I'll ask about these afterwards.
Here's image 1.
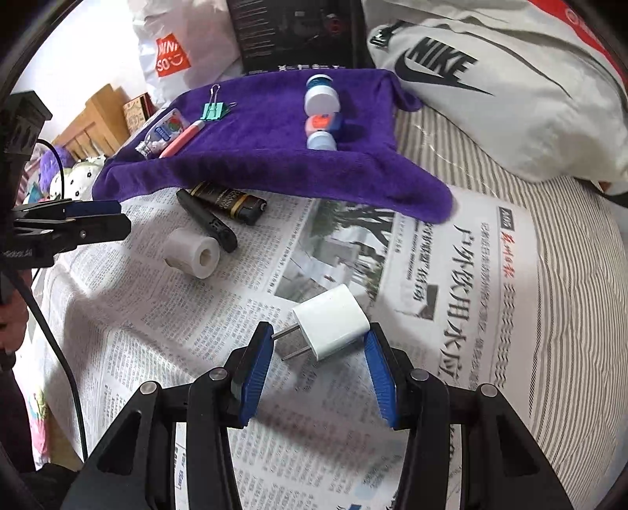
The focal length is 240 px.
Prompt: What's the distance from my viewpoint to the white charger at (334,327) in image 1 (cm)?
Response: ~10.8 cm

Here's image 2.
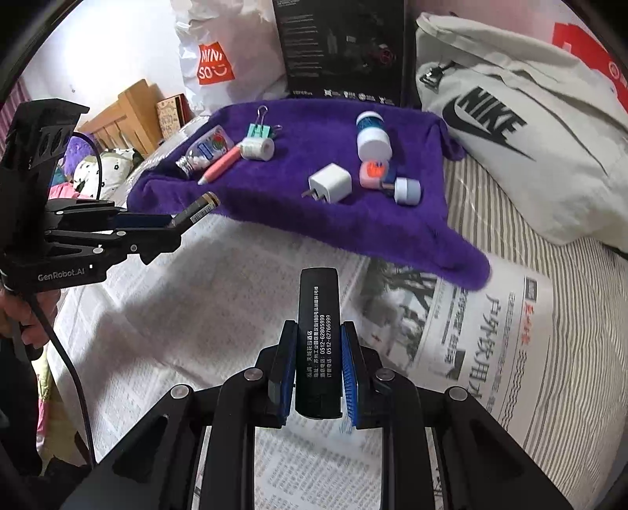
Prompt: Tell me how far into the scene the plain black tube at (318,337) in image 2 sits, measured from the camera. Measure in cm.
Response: ~11.0 cm

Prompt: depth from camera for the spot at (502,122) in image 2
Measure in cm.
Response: ~16.4 cm

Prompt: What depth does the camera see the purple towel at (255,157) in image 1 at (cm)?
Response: ~15.7 cm

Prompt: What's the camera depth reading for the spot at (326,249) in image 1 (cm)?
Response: ~15.7 cm

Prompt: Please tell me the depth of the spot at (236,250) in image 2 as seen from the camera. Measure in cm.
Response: ~20.9 cm

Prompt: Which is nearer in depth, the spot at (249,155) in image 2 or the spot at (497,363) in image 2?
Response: The spot at (497,363) in image 2

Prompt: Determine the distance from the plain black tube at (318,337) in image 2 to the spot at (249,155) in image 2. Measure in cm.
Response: ~23.7 cm

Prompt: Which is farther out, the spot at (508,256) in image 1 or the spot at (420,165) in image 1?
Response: The spot at (420,165) in image 1

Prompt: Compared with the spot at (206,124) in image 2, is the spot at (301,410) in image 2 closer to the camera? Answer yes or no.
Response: Yes

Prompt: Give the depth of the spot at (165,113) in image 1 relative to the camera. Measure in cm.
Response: ~26.2 cm

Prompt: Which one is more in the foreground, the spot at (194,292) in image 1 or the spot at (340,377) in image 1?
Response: The spot at (340,377) in image 1

